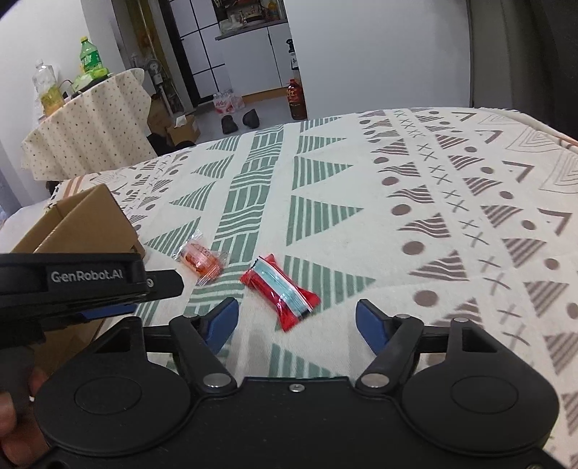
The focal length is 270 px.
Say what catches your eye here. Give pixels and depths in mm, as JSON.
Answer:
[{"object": "cloth-covered table", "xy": [434, 202], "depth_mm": 228}, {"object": "orange snack packet", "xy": [201, 260], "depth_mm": 222}]

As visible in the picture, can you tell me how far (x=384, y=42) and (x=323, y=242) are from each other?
4.111ft

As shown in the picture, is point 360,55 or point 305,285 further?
point 360,55

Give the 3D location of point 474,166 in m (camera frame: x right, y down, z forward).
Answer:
(0.200, -0.080, 0.248)

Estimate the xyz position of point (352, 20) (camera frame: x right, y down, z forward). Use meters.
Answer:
(0.255, -1.000, 0.916)

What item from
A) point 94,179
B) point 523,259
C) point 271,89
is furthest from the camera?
point 271,89

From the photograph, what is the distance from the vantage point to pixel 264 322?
18.0cm

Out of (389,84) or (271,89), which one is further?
(271,89)

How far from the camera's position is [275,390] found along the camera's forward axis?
2.13 inches

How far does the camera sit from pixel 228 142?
45.6 centimetres

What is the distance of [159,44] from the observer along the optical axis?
2.186 m

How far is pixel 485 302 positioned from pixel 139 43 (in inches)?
137.73

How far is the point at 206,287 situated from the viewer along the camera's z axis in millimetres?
218

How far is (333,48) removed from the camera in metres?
1.035

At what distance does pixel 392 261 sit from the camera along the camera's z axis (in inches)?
7.69

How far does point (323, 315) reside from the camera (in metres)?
0.177

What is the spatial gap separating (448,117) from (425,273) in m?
0.309

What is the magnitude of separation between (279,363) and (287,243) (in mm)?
108
